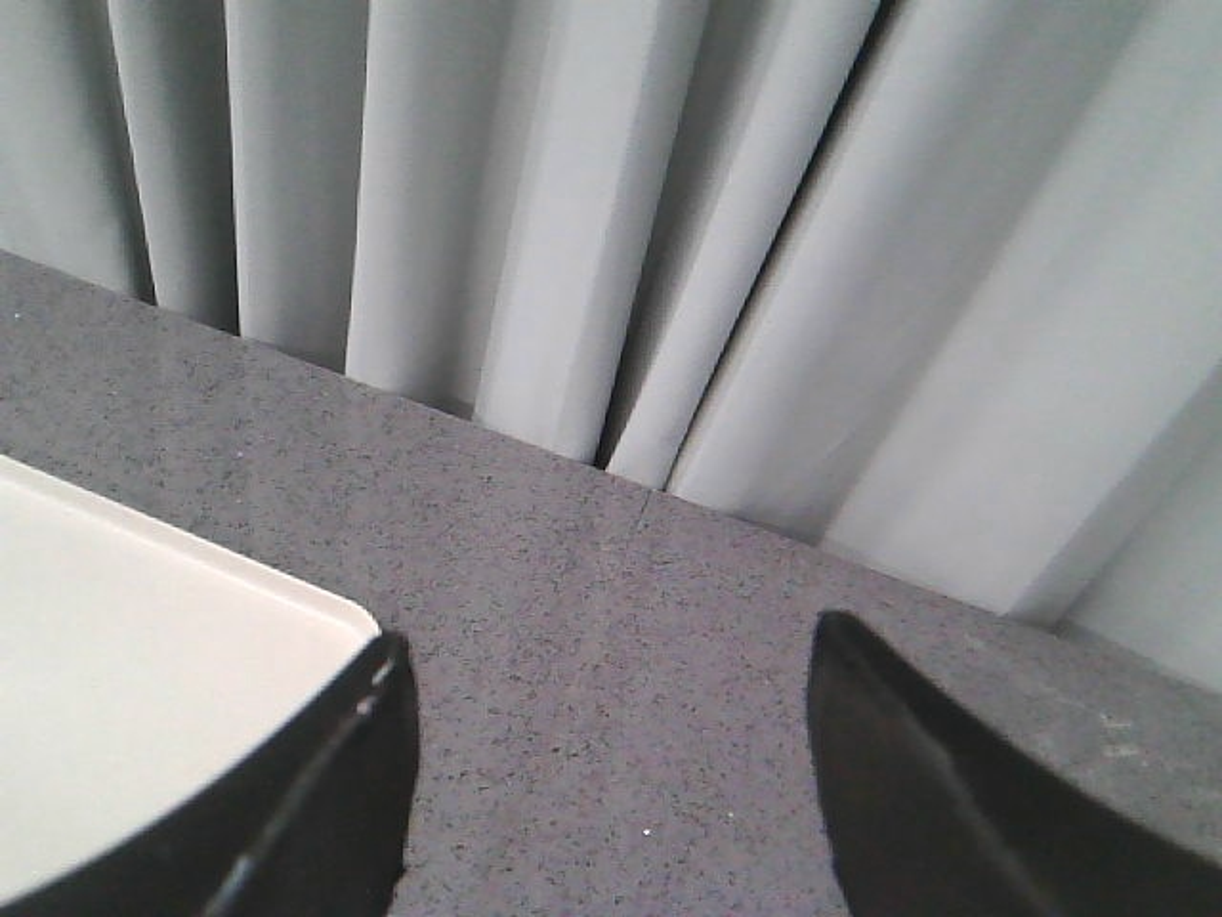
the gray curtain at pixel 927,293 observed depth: 542 mm
